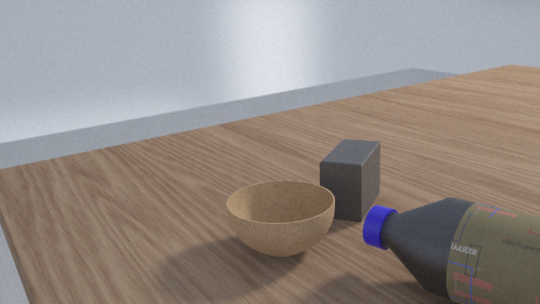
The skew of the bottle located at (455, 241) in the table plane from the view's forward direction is 48°.
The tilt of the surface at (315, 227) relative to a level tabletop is 83°.
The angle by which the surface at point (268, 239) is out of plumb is 14°.
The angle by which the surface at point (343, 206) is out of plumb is 0°.
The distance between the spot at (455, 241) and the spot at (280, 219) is 7 inches.
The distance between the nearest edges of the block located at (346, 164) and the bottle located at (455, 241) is 2 inches.
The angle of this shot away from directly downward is 72°.
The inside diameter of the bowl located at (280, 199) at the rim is 3 inches.
